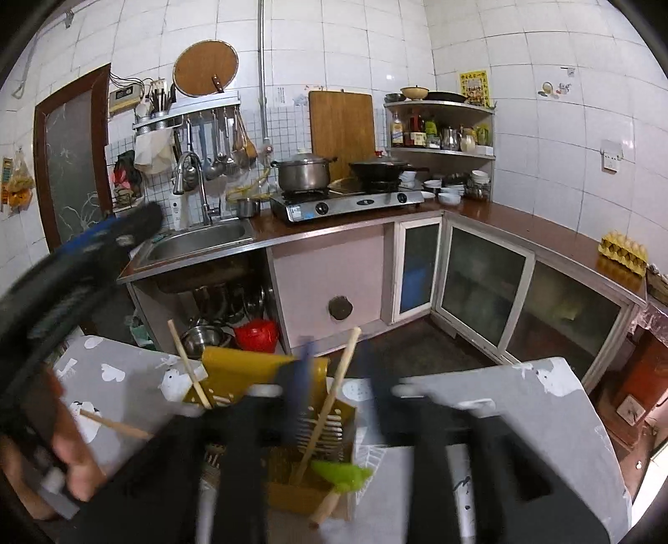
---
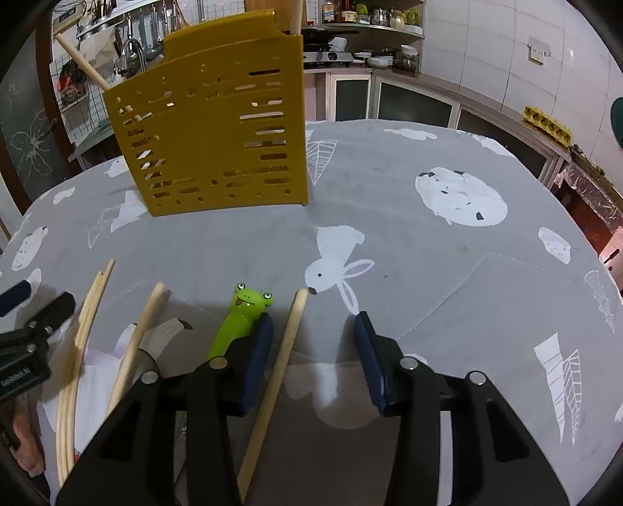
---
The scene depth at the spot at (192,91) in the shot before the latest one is 0.951 m.
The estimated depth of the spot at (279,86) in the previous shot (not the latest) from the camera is 1.153 m.
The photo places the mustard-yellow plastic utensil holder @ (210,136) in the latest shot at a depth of 0.142 m.
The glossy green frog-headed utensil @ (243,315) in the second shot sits 0.117 m from the camera.
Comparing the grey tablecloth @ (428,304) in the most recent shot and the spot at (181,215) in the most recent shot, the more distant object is the spot at (181,215) in the most recent shot.
